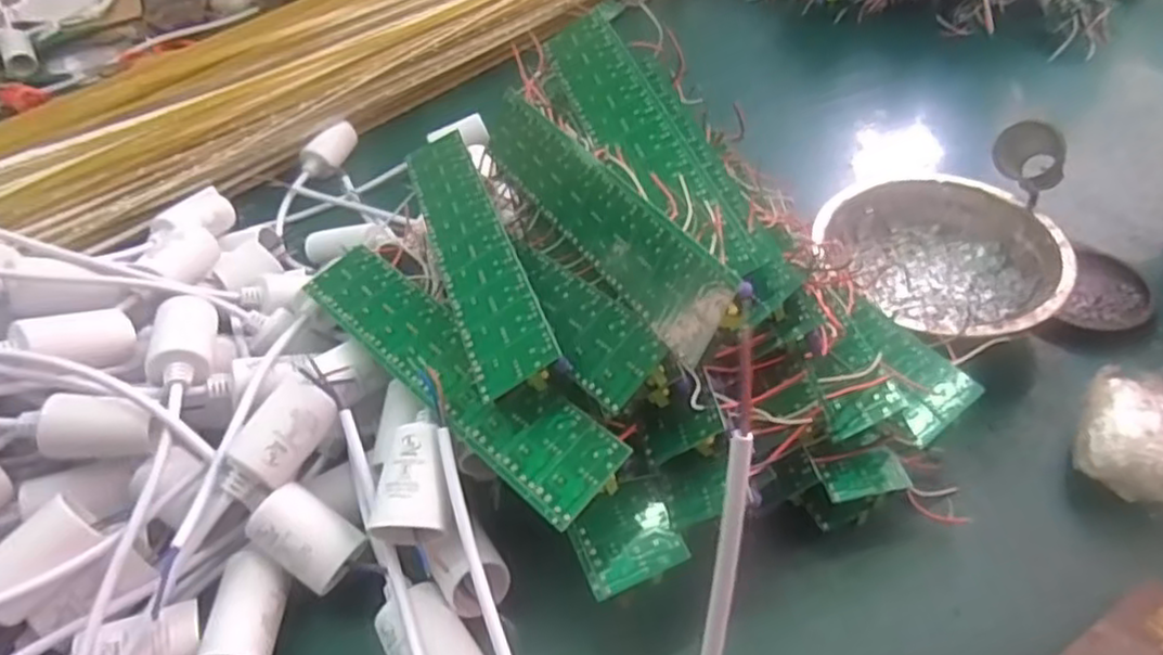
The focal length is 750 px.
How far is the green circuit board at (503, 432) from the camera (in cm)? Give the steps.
Edges: (332, 264), (598, 494)
Real size: about 15.4 cm
Size in the image = sqrt((598 - 332)^2 + (494 - 264)^2) = 352 px
Depth = focal length * real size / size in the image = 750 * 15.4 / 352 = 32.8 cm
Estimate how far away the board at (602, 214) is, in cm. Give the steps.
Edges: (504, 99), (717, 329)
Real size: about 13.9 cm
Size in the image = sqrt((717 - 504)^2 + (329 - 99)^2) = 313 px
Depth = focal length * real size / size in the image = 750 * 13.9 / 313 = 33.3 cm
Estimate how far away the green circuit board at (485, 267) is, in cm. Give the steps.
Edges: (429, 143), (522, 384)
Real size: about 12.4 cm
Size in the image = sqrt((522 - 429)^2 + (384 - 143)^2) = 258 px
Depth = focal length * real size / size in the image = 750 * 12.4 / 258 = 36.0 cm
